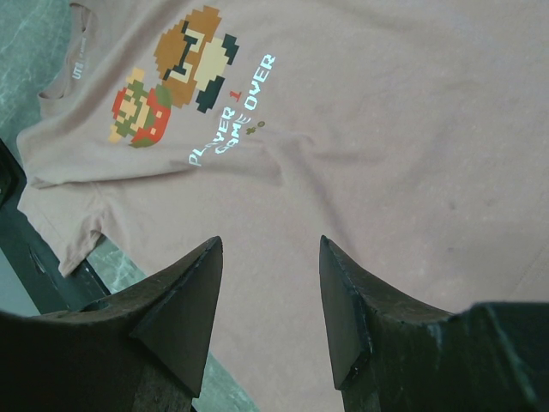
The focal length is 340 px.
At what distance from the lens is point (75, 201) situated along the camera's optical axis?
44.8 centimetres

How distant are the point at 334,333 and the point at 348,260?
2.4 cm

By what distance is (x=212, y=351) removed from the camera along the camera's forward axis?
13.49 inches

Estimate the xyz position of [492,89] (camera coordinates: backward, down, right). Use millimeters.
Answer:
(-239, -82, 152)

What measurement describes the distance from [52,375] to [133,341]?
0.017 meters

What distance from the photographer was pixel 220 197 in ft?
1.125

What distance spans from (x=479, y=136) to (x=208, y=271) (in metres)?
0.221

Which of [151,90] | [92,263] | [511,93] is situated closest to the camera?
[511,93]

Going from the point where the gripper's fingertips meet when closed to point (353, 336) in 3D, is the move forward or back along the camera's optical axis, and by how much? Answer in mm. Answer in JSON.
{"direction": "back", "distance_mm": 73}

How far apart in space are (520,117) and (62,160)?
0.519 metres

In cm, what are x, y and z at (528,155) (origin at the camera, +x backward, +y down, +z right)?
(-22.9, -3.4, 17.0)

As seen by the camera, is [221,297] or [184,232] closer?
[221,297]

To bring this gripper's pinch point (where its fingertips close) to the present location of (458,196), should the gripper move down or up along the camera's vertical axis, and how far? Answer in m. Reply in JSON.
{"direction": "up", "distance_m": 0.025}

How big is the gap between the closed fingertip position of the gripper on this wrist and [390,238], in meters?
0.151

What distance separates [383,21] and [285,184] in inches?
6.23

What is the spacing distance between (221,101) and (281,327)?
0.228 m

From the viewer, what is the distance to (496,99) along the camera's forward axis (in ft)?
0.781

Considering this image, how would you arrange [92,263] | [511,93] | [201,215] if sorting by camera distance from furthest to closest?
[92,263], [201,215], [511,93]

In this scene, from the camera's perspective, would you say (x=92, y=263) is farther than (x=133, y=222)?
Yes

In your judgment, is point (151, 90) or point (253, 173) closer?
point (253, 173)

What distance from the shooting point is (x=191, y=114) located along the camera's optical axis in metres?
0.361

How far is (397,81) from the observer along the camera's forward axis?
268 mm

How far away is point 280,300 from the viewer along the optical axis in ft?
1.015

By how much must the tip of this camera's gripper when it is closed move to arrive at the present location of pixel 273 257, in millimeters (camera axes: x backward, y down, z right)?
(-165, 30, -2)

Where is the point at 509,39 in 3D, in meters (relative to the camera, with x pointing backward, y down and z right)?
(-0.235, -0.117, 0.161)

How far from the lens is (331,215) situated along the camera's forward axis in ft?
0.951

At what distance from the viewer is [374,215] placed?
27.4 cm
